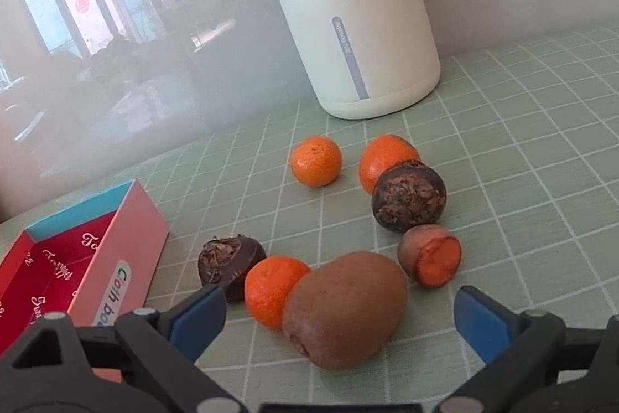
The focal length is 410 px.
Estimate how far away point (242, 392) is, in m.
0.19
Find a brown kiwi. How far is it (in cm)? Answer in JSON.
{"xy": [343, 310], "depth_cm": 16.4}
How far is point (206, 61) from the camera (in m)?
0.48
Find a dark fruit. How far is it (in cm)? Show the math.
Location: (407, 193)
Edge pixels: (371, 207), (444, 183)
Apparent size = sqrt((444 - 371)^2 + (207 - 183)^2) = 77 px
Real size: about 4.5 cm
Distance = focal length * real size / apparent size = 410 * 4.5 / 77 = 24.0 cm
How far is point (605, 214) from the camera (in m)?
0.20
